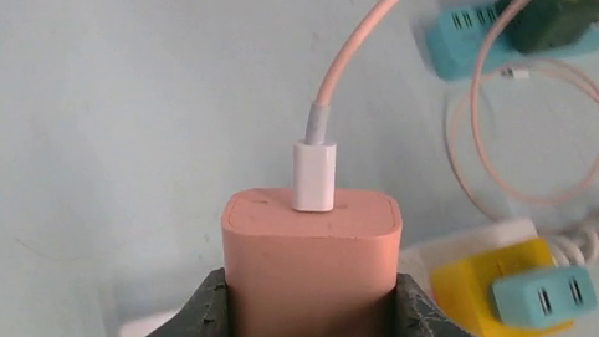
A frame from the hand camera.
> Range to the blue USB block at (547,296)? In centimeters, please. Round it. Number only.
28
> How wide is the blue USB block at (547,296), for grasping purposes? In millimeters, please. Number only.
29
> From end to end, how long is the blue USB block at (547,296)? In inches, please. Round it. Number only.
2
